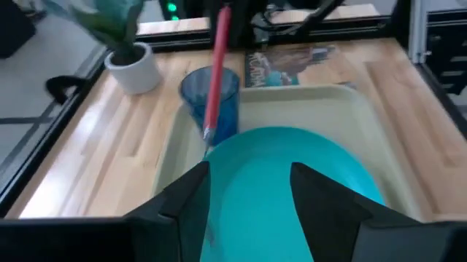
If a plan requires the plant located at (107, 19) to be left of the gripper in the camera view, is that requirement met?
yes
If you packed items into a bag while scanning the picture left to right, would the plant located at (107, 19) go in after the blue cup located at (197, 81)?
no
To separate the blue cup located at (197, 81) from the gripper, is it good advice to move the blue cup located at (197, 81) toward the camera image's right?
no
